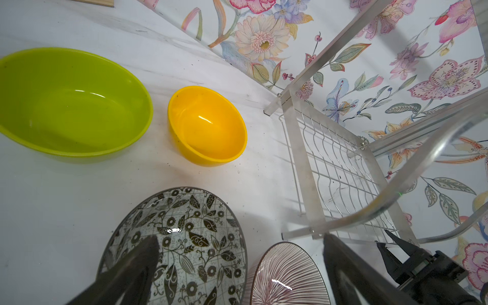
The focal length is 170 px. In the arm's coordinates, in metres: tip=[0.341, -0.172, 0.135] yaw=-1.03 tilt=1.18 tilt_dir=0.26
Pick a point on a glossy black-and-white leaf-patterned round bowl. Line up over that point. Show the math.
Glossy black-and-white leaf-patterned round bowl: at (200, 273)
Going straight down, the gripper lands at: (175, 264)
Gap right in the picture ≈ 0.027 m
Gap up in the picture ≈ -0.008 m
Picture right, in the arm's axes = (cos(yaw), sin(yaw)) = (cos(-1.03), sin(-1.03)) = (0.515, -0.857)
Picture up, in the arm's axes = (-sin(yaw), cos(yaw)) = (0.857, 0.515)
Move = gap right * picture right + gap up * picture up = 0.027 * (0.515, -0.857) + (-0.008) * (0.857, 0.515) = (0.007, -0.027) m
New position = tip + move = (0.341, -0.172) + (0.007, -0.027) = (0.348, -0.199) m
Distance to move = sqrt(0.007^2 + (-0.027)^2) = 0.028 m
Already lined up (within 0.02 m)? 0.028 >= 0.02, so no
